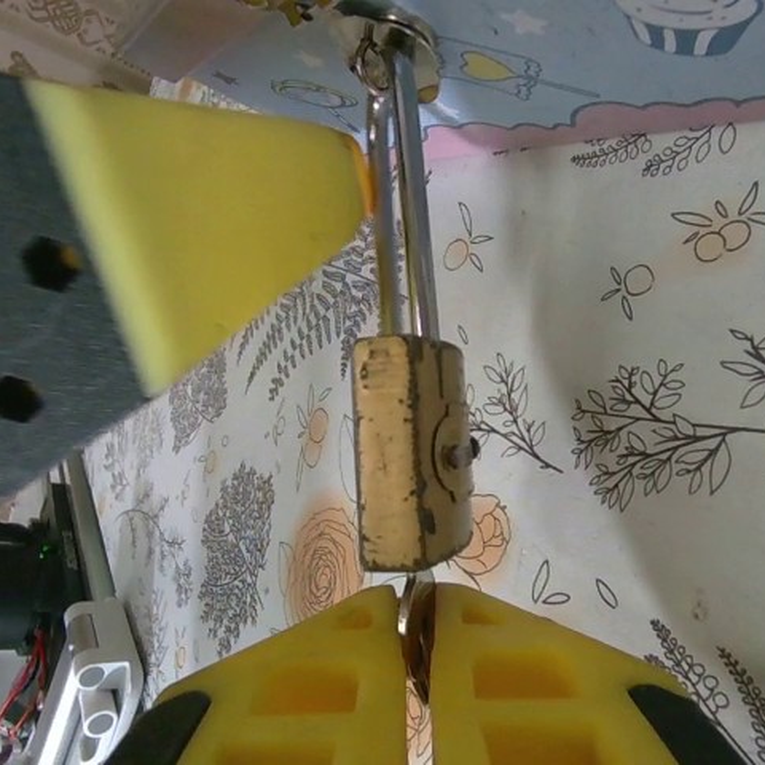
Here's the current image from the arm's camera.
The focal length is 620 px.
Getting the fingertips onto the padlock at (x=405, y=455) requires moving 0.2 centimeters left, 3.4 centimeters up and 0.9 centimeters back.
